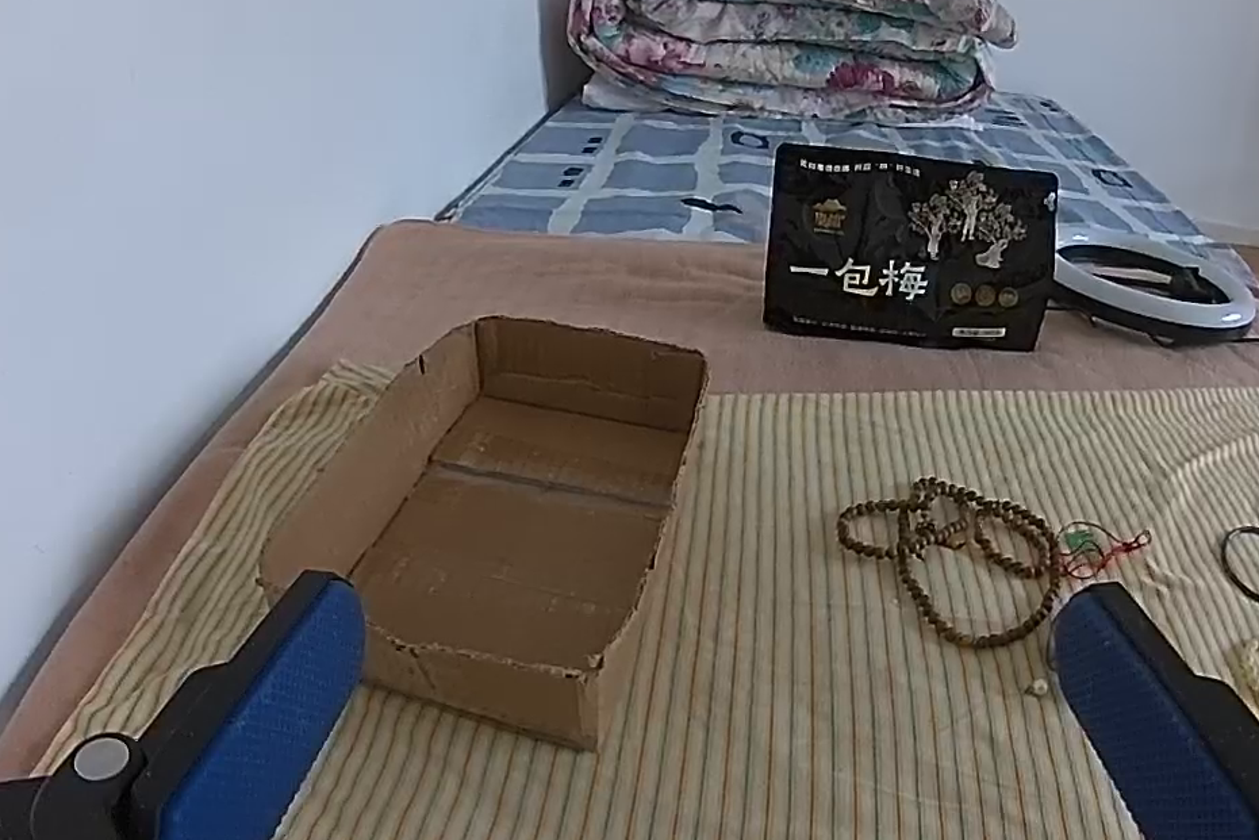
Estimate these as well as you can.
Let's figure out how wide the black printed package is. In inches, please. Around 5.9 inches.
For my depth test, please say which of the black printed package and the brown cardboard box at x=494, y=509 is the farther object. The black printed package.
